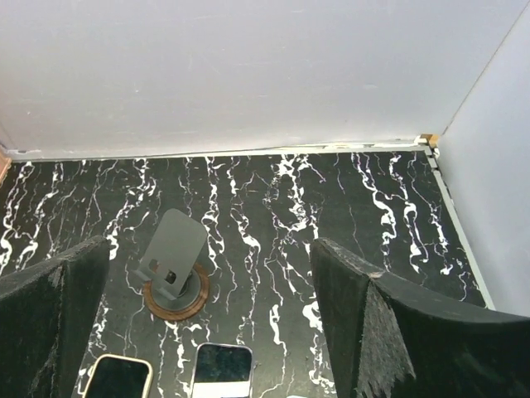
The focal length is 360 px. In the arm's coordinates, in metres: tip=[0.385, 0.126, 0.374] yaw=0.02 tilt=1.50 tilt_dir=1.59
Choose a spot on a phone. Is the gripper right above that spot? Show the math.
Phone: at (222, 375)
Spot straight below the gripper: (238, 388)
Offset right in the picture ~ -0.020 m
Offset up in the picture ~ 0.013 m
Picture right, in the arm's axes = (cos(yaw), sin(yaw)) = (cos(0.02), sin(0.02)) = (1.000, 0.020)
Picture up, in the arm's axes = (-sin(yaw), cos(yaw)) = (-0.020, 1.000)
Move = offset right * picture right + offset up * picture up = -0.020 * (1.000, 0.020) + 0.013 * (-0.020, 1.000) = (-0.020, 0.013) m
New position = tip + move = (0.385, 0.126) + (-0.020, 0.013) = (0.365, 0.139) m
Distance to move = sqrt((-0.020)**2 + 0.013**2) = 0.024 m
Lined up (within 0.02 m)? 0.024 >= 0.02, so no
